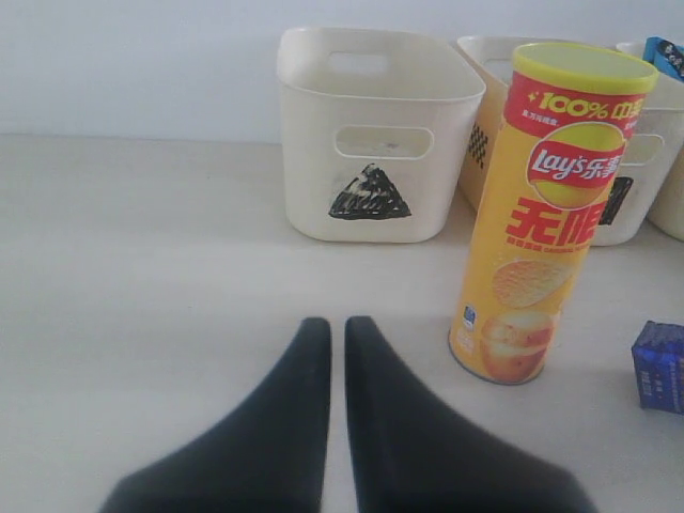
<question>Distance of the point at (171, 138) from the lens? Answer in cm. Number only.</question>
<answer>64.7</answer>
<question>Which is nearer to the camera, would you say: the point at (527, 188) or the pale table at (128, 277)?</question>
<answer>point at (527, 188)</answer>
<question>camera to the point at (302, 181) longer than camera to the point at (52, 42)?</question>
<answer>No</answer>
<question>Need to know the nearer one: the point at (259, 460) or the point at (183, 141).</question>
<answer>point at (259, 460)</answer>
